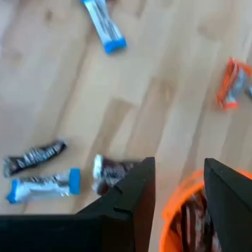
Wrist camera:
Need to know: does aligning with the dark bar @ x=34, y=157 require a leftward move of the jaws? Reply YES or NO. YES.
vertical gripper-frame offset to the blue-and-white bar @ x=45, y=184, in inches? Down 4.3 inches.
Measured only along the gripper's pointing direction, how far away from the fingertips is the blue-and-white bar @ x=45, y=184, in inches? About 5.7 inches.
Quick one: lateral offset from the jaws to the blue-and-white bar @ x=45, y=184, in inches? Left 6.1 inches.
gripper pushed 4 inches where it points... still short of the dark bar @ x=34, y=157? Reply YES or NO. YES.
